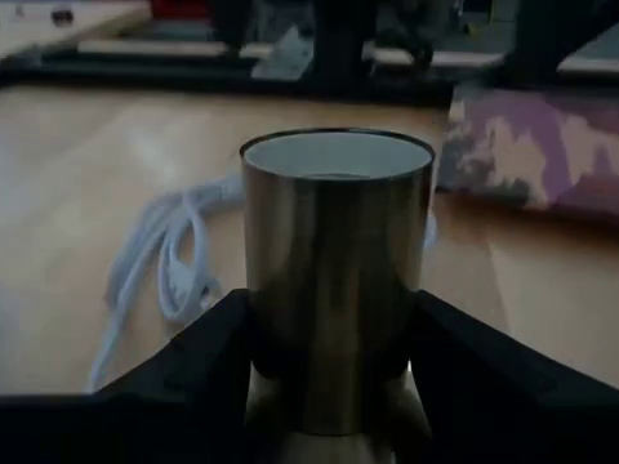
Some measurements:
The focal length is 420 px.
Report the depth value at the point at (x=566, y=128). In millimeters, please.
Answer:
293 mm.
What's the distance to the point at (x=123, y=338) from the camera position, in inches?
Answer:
7.1 in.
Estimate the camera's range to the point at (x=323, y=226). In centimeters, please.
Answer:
7.2 cm.
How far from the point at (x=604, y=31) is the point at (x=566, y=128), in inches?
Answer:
3.5 in.
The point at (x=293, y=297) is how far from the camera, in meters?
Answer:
0.079 m.
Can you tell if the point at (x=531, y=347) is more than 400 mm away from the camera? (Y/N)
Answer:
N.
